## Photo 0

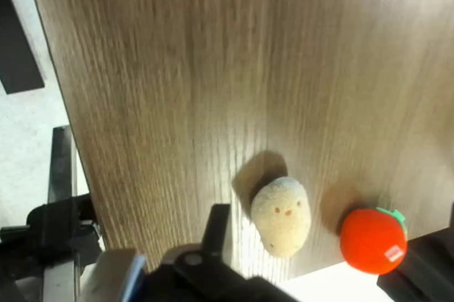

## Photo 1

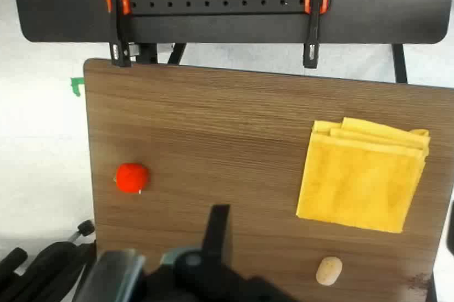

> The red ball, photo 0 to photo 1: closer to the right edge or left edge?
left edge
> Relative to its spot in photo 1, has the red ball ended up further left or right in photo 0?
right
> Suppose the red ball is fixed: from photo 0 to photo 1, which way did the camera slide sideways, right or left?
right
